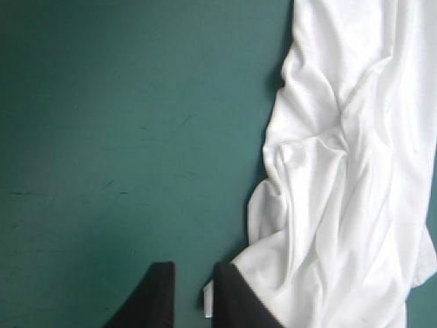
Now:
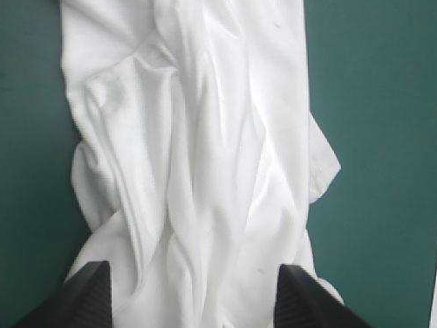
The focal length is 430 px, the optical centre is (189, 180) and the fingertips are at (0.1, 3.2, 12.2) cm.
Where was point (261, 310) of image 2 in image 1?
out of view
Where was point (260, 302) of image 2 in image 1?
out of view
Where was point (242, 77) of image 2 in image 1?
[388, 174]
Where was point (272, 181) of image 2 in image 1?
[388, 256]
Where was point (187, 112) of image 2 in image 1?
[346, 184]
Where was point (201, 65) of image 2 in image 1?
[367, 155]
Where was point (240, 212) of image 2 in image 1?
[366, 264]
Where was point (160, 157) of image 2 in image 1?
[318, 206]
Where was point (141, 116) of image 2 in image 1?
[311, 176]
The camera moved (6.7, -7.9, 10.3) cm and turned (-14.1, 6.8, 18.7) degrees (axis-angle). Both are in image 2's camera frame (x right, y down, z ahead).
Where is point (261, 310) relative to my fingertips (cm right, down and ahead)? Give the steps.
Same point in image 1: out of view, so can't triangulate
Estimated depth ~ 28.0 cm
Right of the camera = (x - centre x) * depth / focal length = (261 - 189) * 28.0 / 430 = 4.7 cm
Down from the camera = (y - centre y) * depth / focal length = (310 - 180) * 28.0 / 430 = 8.5 cm
From the fingertips = (right, down, depth) - fingertips = (4.7, 8.5, 28.0) - (0.1, 3.2, 12.2) = (4.6, 5.3, 15.8) cm
Is that point where the fingertips would close? no
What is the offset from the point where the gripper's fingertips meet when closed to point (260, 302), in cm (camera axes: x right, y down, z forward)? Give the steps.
Same point in image 1: out of view, so can't triangulate
Estimated depth ~ 27.9 cm
Right of the camera = (x - centre x) * depth / focal length = (260 - 189) * 27.9 / 430 = 4.6 cm
Down from the camera = (y - centre y) * depth / focal length = (302 - 180) * 27.9 / 430 = 7.9 cm
From the fingertips = (right, down, depth) - fingertips = (4.6, 7.9, 27.9) - (0.1, 3.2, 12.2) = (4.5, 4.7, 15.7) cm
Is that point where the fingertips would close? no
